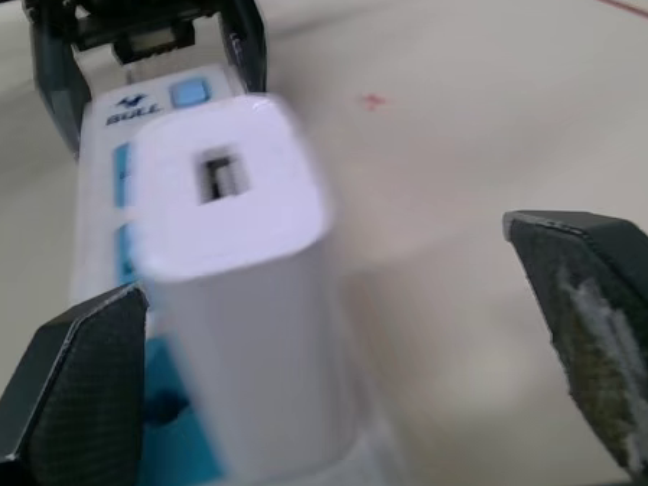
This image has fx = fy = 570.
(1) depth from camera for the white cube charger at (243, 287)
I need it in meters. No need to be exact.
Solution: 0.07 m
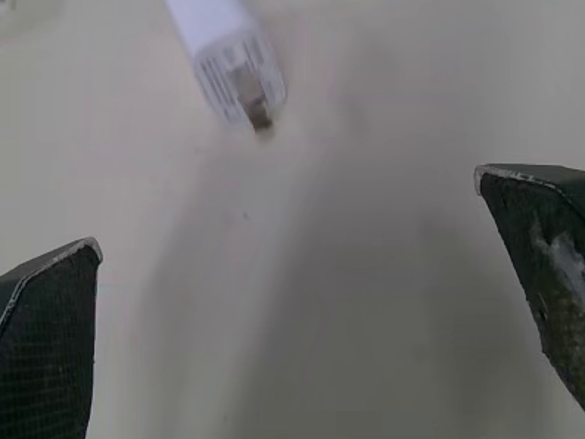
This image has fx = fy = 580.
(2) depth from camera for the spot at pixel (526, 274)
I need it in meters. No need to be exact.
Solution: 0.09 m
